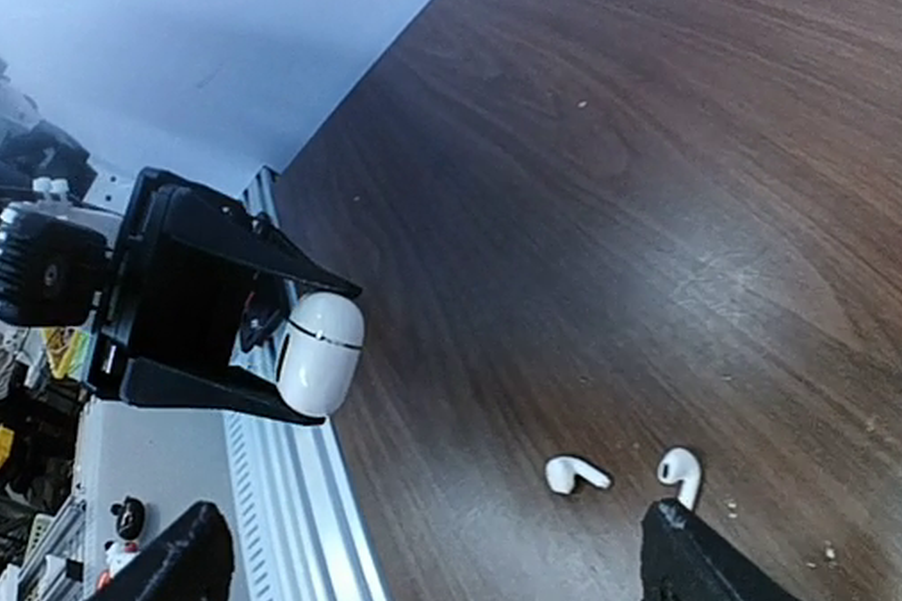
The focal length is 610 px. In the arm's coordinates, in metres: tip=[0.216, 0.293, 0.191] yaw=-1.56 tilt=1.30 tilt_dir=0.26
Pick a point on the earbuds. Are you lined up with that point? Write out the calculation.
Earbuds: pixel (576, 473)
Where the gripper would land if lowered straight down: (739, 592)
Gap right in the image ~ -0.064 m
Gap up in the image ~ 0.077 m
Image right, in the arm's axes = (cos(yaw), sin(yaw)) = (cos(-1.56), sin(-1.56)) = (0.011, -1.000)
Image up, in the arm's axes = (-sin(yaw), cos(yaw)) = (1.000, 0.011)
Move = gap right * image right + gap up * image up = -0.064 * (0.011, -1.000) + 0.077 * (1.000, 0.011) = (0.076, 0.065) m
New position = tip + move = (0.216, 0.293) + (0.076, 0.065) = (0.292, 0.358) m
Length of the move = sqrt(0.076**2 + 0.065**2) = 0.100 m
Lined up (within 0.02 m)? 0.100 >= 0.02, so no
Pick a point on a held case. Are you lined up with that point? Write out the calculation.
Held case: pixel (319, 354)
Where the gripper would land if lowered straight down: (739, 592)
Gap right in the image ~ -0.072 m
Gap up in the image ~ 0.081 m
Image right, in the arm's axes = (cos(yaw), sin(yaw)) = (cos(-1.56), sin(-1.56)) = (0.011, -1.000)
Image up, in the arm's axes = (-sin(yaw), cos(yaw)) = (1.000, 0.011)
Move = gap right * image right + gap up * image up = -0.072 * (0.011, -1.000) + 0.081 * (1.000, 0.011) = (0.080, 0.073) m
New position = tip + move = (0.216, 0.293) + (0.080, 0.073) = (0.296, 0.366) m
Length of the move = sqrt(0.080**2 + 0.073**2) = 0.108 m
Lined up (within 0.02 m)? 0.108 >= 0.02, so no
